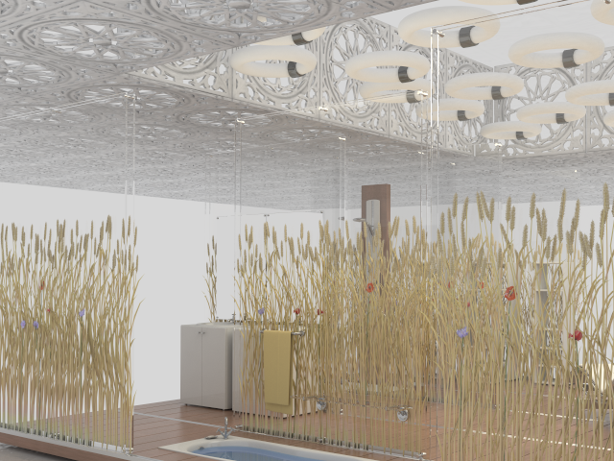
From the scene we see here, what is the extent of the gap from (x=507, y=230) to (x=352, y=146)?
2339mm

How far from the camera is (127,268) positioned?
6.16 meters

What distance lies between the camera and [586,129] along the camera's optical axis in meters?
4.03

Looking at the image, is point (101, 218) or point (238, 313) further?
point (238, 313)

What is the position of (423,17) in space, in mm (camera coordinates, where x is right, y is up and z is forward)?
(787, 1436, 5870)

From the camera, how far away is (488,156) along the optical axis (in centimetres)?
434

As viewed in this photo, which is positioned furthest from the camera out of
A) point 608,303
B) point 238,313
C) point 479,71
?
point 238,313

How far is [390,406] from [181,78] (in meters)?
3.11

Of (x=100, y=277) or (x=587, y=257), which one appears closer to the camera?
(x=587, y=257)

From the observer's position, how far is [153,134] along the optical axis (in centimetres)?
910

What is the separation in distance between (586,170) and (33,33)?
3404 mm

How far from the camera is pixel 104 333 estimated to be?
6.19 m

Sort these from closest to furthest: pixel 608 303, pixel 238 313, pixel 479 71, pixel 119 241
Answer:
pixel 608 303 → pixel 479 71 → pixel 119 241 → pixel 238 313

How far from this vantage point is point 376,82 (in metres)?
7.56

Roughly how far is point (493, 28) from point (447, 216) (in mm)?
968

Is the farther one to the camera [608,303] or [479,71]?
[479,71]

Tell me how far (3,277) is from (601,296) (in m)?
4.98

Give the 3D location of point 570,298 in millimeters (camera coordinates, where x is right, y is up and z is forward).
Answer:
(1241, -321, 4035)

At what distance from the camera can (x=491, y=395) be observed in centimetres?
426

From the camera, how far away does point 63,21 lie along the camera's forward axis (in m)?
5.08

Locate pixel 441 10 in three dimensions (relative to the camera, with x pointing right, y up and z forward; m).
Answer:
(0.90, 1.47, 5.82)

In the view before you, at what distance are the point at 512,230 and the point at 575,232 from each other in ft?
1.03

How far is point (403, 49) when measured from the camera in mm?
9572
